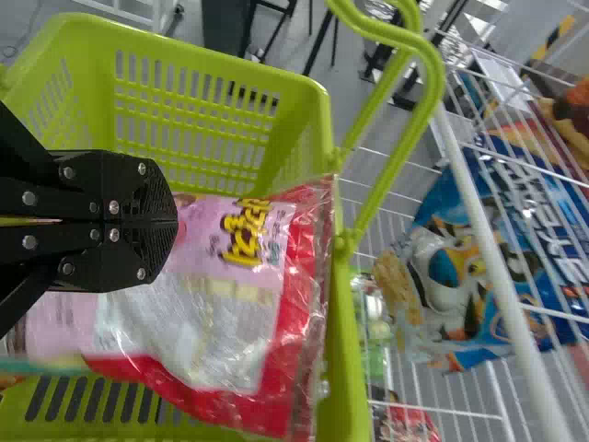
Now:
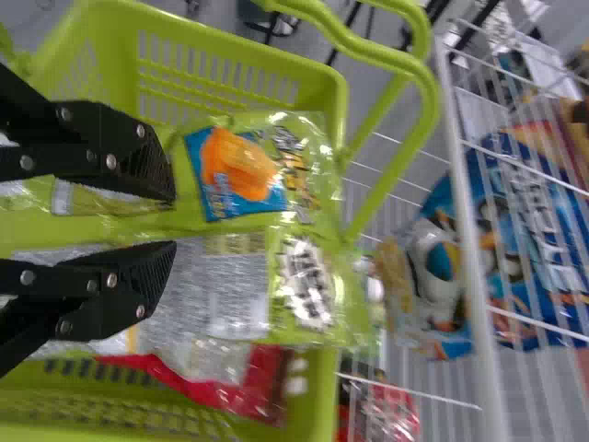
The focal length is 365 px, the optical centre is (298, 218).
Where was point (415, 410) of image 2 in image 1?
[436, 429]
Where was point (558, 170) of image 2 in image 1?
[551, 165]
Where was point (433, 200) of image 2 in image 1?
[427, 209]
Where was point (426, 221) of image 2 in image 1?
[424, 230]
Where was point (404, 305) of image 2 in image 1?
[411, 318]
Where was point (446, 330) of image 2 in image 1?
[460, 338]
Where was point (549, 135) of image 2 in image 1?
[536, 134]
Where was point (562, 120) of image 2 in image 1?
[545, 119]
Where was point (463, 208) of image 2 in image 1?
[474, 206]
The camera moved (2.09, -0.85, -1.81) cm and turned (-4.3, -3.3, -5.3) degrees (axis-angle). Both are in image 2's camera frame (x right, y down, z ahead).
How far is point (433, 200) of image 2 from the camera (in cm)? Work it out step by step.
Match in image 1: (427, 209)
Lens distortion: small
With the camera's turn undone = (427, 209) rotated by (4.3, 3.3, 5.3) degrees = (453, 194)
Shift in x = 453 - 433 = 20 px
Pixels from centre = 453 - 298 = 155 px
Depth = (focal length · move right - pixels from centre · move ahead) / shift = (365 · 2.09 - 155 · (-1.81)) / 20 = (762.85 - (-280.55)) / 20 = 1043.4 / 20 = 52.2 cm
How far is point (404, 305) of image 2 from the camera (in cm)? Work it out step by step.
Match in image 1: (411, 318)
Lens distortion: small
With the camera's turn undone = (411, 318) rotated by (4.3, 3.3, 5.3) degrees = (424, 302)
Shift in x = 424 - 404 = 20 px
Pixels from centre = 424 - 298 = 126 px
Depth = (focal length · move right - pixels from centre · move ahead) / shift = (365 · 2.09 - 126 · (-1.81)) / 20 = (762.85 - (-228.06)) / 20 = 990.91 / 20 = 49.5 cm
